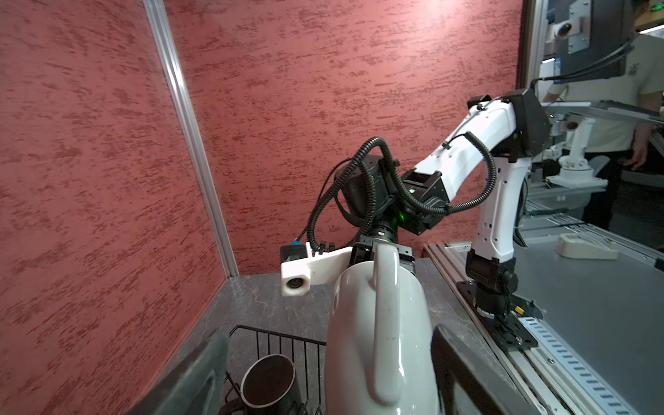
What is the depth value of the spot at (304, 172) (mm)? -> 788 mm.
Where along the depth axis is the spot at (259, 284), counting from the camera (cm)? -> 78 cm.
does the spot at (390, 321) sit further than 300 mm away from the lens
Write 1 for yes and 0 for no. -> 0
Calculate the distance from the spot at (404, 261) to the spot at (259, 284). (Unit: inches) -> 26 in.
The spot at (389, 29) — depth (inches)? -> 26 in.
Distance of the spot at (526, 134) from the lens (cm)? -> 39 cm.
